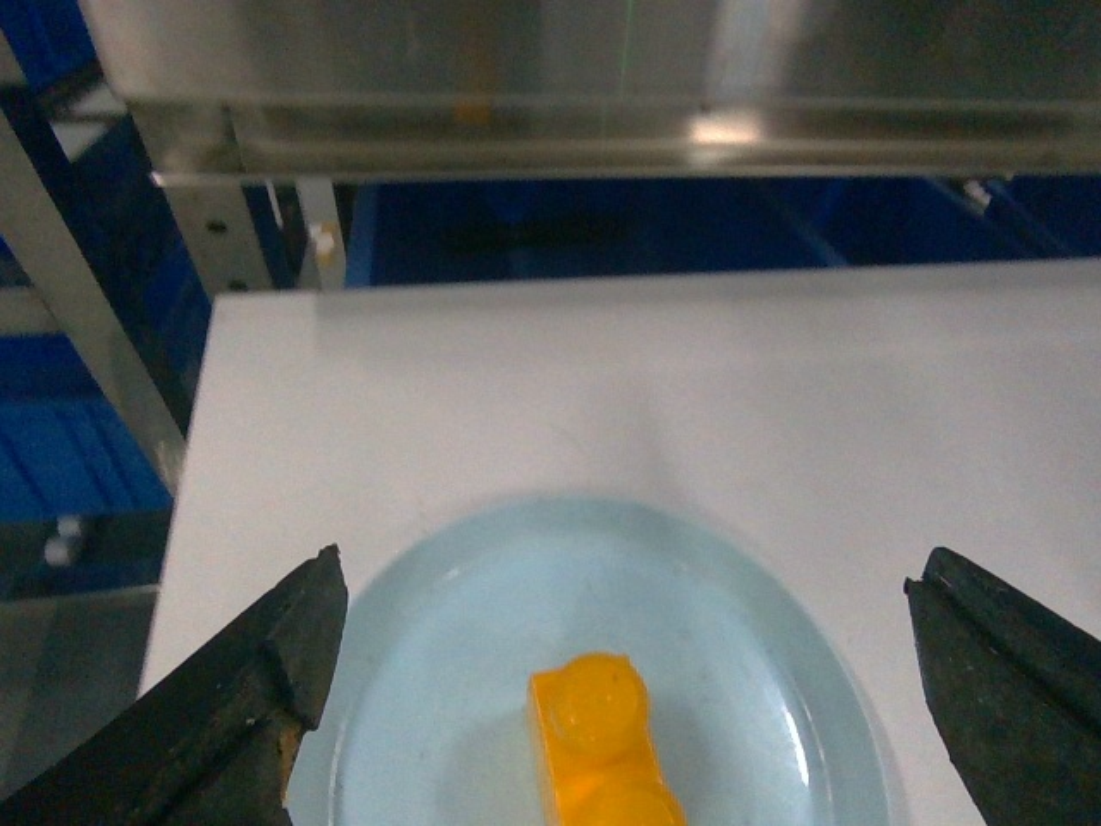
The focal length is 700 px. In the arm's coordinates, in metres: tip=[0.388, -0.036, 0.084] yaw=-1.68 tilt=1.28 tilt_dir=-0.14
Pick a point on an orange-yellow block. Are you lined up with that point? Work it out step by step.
Orange-yellow block: pixel (587, 706)
Spot straight below the gripper: (572, 787)
Gap right in the image: about 0.003 m
Gap up in the image: about 0.016 m
Image right, in the arm's axes = (cos(yaw), sin(yaw)) = (cos(-1.68), sin(-1.68)) = (-0.109, -0.994)
Image up, in the arm's axes = (-sin(yaw), cos(yaw)) = (0.994, -0.109)
Move = gap right * image right + gap up * image up = 0.003 * (-0.109, -0.994) + 0.016 * (0.994, -0.109) = (0.016, -0.005) m
Goal = tip + move = (0.388, -0.036) + (0.016, -0.005) = (0.404, -0.041) m
Distance to move = sqrt(0.016^2 + (-0.005)^2) = 0.017 m
Lined up (within 0.02 m)? 0.017 < 0.02, so yes
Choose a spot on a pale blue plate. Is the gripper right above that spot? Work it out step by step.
Pale blue plate: pixel (534, 584)
Spot straight below the gripper: (572, 787)
Gap right in the image: about -0.009 m
Gap up in the image: about 0.081 m
Image right, in the arm's axes = (cos(yaw), sin(yaw)) = (cos(-1.68), sin(-1.68)) = (-0.109, -0.994)
Image up, in the arm's axes = (-sin(yaw), cos(yaw)) = (0.994, -0.109)
Move = gap right * image right + gap up * image up = -0.009 * (-0.109, -0.994) + 0.081 * (0.994, -0.109) = (0.081, 0.000) m
Goal = tip + move = (0.388, -0.036) + (0.081, 0.000) = (0.469, -0.036) m
Distance to move = sqrt(0.081^2 + 0.000^2) = 0.081 m
Lined up (within 0.02 m)? 0.081 >= 0.02, so no
